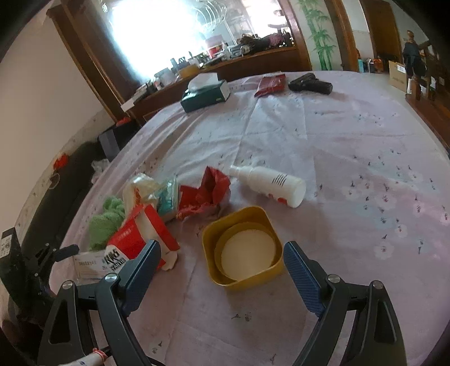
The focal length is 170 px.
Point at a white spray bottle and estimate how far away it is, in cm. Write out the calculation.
Position in the image: (269, 183)
Edges: (261, 193), (272, 169)
Size in pixels = sqrt((272 - 261)**2 + (193 - 169)**2) = 26 px
Physical size ~ 2.7 cm
Distance from the camera = focal length * physical size / size in pixels = 170 * 2.7 / 26 = 17.7 cm
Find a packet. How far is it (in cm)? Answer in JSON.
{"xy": [135, 239], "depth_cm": 16.2}
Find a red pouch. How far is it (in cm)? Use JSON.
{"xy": [269, 82], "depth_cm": 41.1}
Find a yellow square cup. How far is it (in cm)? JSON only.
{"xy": [243, 248], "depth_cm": 15.4}
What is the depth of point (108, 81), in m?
0.883
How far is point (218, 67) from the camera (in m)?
0.648
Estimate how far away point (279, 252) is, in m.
0.137
